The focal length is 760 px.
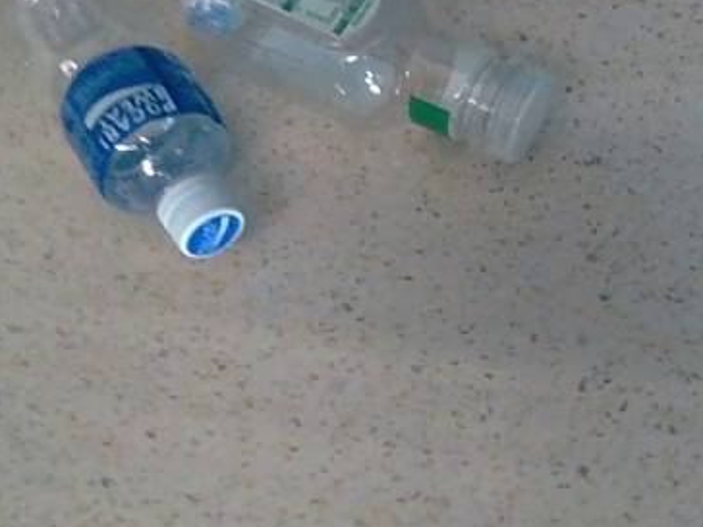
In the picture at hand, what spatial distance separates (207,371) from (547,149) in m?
0.174

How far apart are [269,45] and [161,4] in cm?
13.3

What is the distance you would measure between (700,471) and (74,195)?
0.989 ft

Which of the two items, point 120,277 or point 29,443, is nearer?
point 29,443

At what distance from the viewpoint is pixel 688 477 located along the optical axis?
10.36 inches

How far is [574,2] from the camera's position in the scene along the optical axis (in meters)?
0.355

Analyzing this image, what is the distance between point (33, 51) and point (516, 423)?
26.8cm

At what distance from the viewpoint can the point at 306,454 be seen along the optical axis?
296 millimetres

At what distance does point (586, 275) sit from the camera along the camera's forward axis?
0.301 meters

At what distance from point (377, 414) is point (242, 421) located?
0.183ft

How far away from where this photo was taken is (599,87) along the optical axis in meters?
0.334

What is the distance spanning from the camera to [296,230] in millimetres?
338

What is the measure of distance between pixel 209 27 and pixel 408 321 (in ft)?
0.524

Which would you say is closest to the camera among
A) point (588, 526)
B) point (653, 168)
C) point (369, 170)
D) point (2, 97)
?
point (588, 526)

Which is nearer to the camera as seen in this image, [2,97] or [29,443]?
[29,443]

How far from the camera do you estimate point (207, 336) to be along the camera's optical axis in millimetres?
326

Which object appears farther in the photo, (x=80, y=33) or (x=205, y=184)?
(x=80, y=33)

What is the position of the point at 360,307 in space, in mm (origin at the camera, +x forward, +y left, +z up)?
(316, -3, -19)

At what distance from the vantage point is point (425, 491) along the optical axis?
0.921ft

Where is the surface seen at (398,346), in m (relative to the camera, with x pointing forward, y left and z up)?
(0.306, -0.019, -0.033)

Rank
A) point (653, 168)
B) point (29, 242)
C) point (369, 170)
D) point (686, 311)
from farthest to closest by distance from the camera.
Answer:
point (29, 242) > point (369, 170) > point (653, 168) > point (686, 311)

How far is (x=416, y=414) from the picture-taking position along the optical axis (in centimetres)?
29.3

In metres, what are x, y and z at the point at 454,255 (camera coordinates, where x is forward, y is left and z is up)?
(0.316, -0.043, 0.003)
